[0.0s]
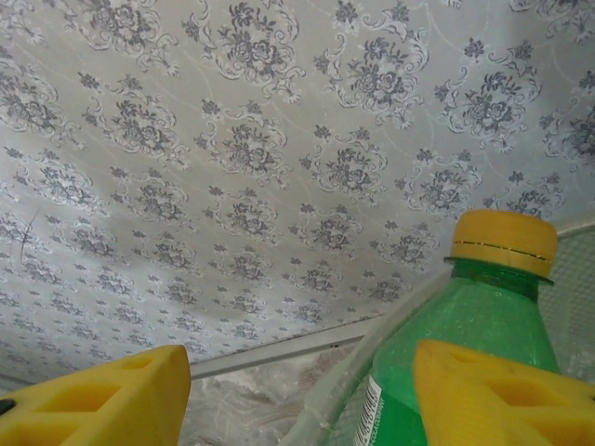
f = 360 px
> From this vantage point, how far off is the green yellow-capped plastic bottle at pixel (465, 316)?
Around 10.3 centimetres.
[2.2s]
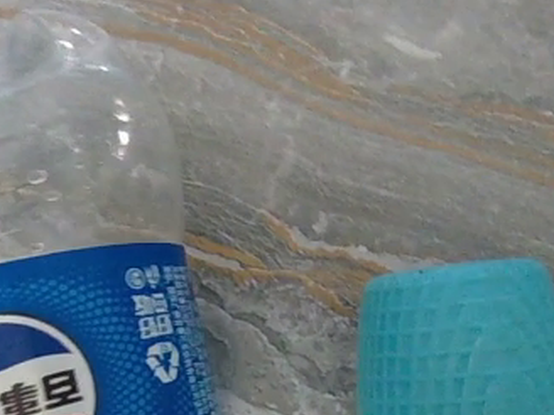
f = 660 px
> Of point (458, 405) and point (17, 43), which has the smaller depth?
Closer: point (458, 405)
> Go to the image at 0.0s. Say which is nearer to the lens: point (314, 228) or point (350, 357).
Pretty sure it's point (350, 357).
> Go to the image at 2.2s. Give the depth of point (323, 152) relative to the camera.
The camera is 16.1 centimetres from point (323, 152).
